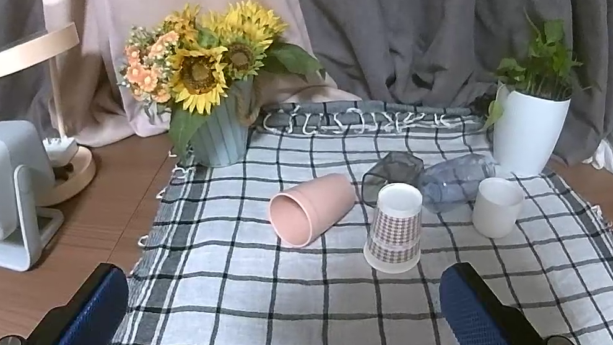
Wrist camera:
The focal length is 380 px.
Input: Which appears later when sweeping across the photo from right to left, the patterned cup seen at x=392, y=247 or the white cup seen at x=499, y=202?
1. the white cup
2. the patterned cup
Output: 2. the patterned cup
Input: Once the image is turned upside down by a half-turn rotation, is the patterned cup seen at x=392, y=247 on the left or right of the white cup seen at x=499, y=202?
1. left
2. right
Output: 2. right
Input: Which way should the white plant pot seen at x=530, y=124 slide to reach the nearer side edge of the photo, right or left?
1. left
2. right
Output: 2. right
